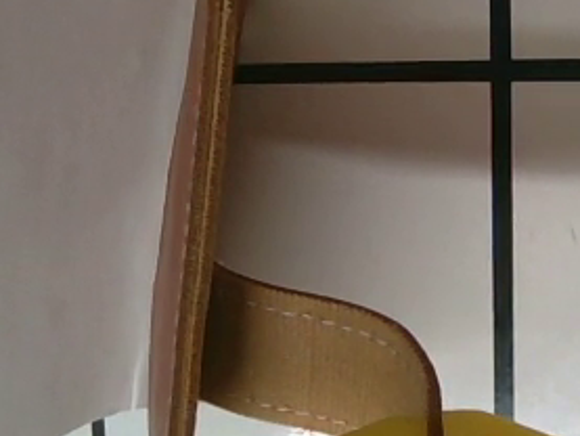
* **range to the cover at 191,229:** 15.6 centimetres.
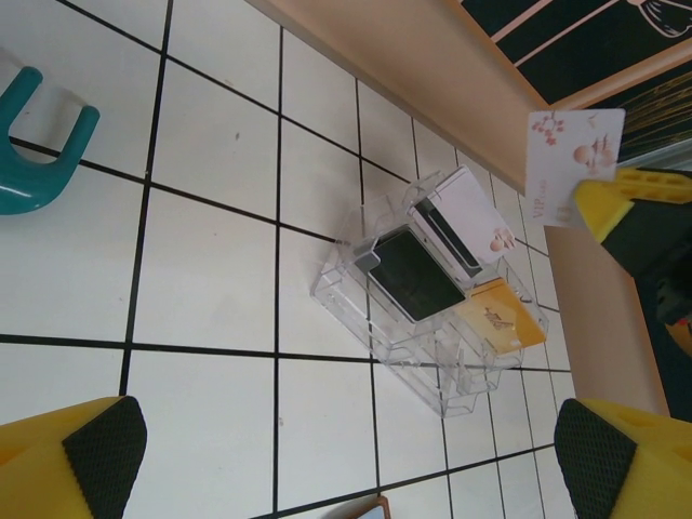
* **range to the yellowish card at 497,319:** 38.5 centimetres.
